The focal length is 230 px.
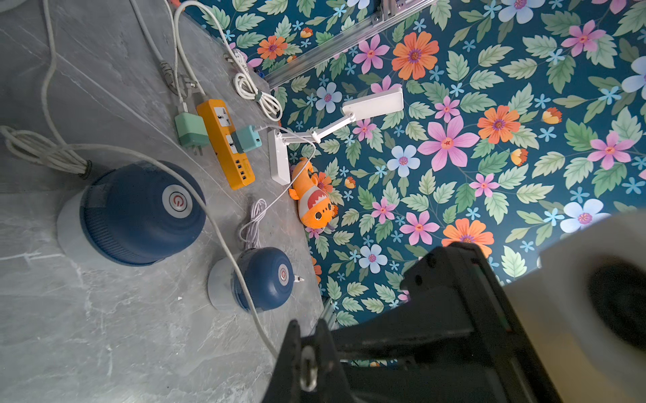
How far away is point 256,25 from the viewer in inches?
21.33

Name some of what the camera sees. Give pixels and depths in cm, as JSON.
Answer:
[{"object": "larger-looking navy grinder", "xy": [140, 213], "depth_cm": 17.4}]

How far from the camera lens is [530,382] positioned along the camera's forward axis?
83 mm

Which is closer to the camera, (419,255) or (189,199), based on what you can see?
(189,199)

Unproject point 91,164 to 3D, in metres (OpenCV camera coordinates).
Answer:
(-0.238, -0.039, 0.243)

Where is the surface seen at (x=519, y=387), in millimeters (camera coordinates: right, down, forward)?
(72, 60, 78)

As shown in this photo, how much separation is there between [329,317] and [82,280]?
2.125 ft

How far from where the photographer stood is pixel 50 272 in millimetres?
200

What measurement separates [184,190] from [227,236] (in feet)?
0.696

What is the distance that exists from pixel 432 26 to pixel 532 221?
1.806 feet

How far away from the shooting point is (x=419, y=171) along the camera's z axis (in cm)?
66.0

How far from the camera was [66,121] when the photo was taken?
0.235 metres

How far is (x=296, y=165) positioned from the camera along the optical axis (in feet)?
2.620

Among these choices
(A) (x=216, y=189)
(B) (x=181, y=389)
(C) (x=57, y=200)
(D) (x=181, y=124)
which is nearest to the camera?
(C) (x=57, y=200)

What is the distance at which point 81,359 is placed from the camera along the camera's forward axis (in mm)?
205

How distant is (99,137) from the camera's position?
10.24 inches

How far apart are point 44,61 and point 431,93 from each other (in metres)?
0.743

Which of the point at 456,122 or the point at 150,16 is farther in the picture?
the point at 456,122
